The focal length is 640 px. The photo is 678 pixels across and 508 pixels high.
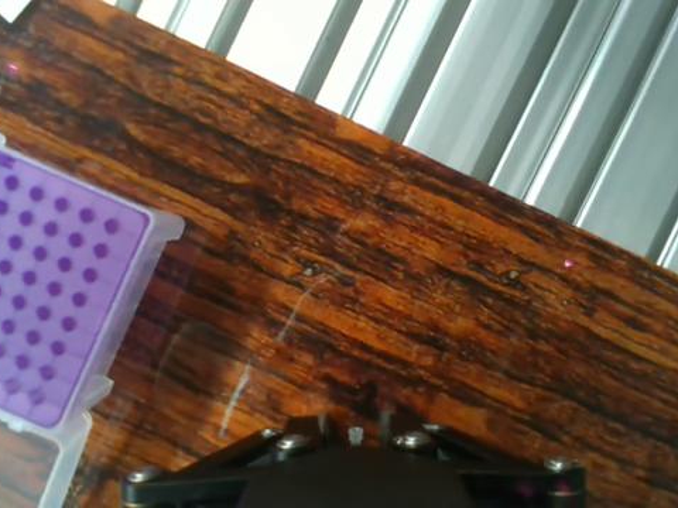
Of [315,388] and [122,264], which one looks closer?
[122,264]

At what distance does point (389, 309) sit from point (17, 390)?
13.7cm

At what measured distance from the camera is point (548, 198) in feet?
0.858

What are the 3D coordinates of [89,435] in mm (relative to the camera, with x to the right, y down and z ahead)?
(-101, 74, 266)

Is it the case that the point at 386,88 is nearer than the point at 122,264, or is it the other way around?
the point at 122,264

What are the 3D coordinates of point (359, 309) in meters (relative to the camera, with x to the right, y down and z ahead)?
(0.008, 0.023, 0.263)

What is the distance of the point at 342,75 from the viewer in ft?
0.861

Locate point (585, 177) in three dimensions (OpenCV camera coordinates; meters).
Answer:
(0.102, -0.032, 0.261)

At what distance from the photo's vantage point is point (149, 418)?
266mm

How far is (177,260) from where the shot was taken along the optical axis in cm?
26.4

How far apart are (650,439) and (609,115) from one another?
136mm

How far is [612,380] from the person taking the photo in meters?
0.261

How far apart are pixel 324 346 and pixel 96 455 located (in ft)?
0.335

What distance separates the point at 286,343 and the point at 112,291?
0.245 ft

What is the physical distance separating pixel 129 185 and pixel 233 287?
5.9cm

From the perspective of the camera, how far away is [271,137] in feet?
0.860

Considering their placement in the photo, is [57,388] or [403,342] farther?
[403,342]

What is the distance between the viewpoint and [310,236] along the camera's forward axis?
10.34 inches

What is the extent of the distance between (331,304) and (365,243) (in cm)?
2.9

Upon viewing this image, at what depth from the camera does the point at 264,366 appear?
26.4 cm

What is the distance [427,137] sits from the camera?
0.262 metres
